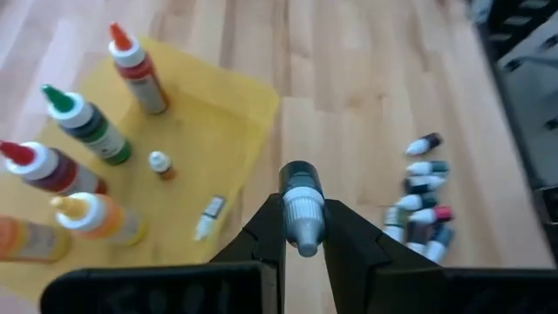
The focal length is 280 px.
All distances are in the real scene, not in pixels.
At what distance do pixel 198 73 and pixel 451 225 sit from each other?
1.117 feet

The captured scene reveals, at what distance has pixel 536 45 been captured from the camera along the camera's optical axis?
1668mm

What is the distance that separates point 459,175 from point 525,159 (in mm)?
104

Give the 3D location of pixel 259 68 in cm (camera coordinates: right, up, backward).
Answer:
(-3.0, 12.5, -38.7)

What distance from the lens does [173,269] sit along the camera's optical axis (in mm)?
36

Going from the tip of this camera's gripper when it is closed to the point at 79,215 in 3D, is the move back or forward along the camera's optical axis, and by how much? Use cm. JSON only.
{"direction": "forward", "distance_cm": 8.8}

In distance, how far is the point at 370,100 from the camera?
0.385 m

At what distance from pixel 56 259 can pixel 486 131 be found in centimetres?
53.0

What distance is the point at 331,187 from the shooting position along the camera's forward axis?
332mm

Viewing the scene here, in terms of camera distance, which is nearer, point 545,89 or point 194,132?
point 194,132

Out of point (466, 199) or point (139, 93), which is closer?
point (139, 93)

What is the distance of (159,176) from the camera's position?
0.316m

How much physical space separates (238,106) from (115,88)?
0.519ft

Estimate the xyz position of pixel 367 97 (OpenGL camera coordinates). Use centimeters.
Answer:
(11.8, 8.5, -38.6)

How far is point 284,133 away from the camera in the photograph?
0.353 metres

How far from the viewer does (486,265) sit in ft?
1.032

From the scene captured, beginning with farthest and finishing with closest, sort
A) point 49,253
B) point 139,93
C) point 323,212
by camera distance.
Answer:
point 139,93 > point 49,253 > point 323,212

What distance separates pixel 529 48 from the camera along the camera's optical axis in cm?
165.5

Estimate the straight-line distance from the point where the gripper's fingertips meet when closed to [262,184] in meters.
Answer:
0.218

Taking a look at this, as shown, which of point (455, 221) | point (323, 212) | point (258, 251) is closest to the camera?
point (258, 251)

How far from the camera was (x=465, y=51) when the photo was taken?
439 millimetres

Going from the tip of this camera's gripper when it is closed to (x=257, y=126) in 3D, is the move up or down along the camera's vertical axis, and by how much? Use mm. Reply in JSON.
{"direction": "up", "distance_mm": 61}

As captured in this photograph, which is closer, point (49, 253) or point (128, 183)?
point (49, 253)

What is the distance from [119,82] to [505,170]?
509mm

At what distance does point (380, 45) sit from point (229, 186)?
0.308m

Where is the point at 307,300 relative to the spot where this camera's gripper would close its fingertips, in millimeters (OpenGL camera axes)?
(16, -123, -174)

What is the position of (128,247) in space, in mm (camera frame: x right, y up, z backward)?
(-156, -89, -286)
